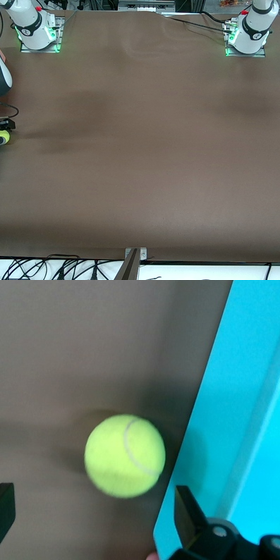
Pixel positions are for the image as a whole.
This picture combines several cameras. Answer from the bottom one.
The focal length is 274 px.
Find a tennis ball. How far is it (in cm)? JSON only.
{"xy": [125, 455], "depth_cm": 21.5}
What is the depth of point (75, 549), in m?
0.29
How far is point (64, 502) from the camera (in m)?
0.27
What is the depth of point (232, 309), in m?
0.23
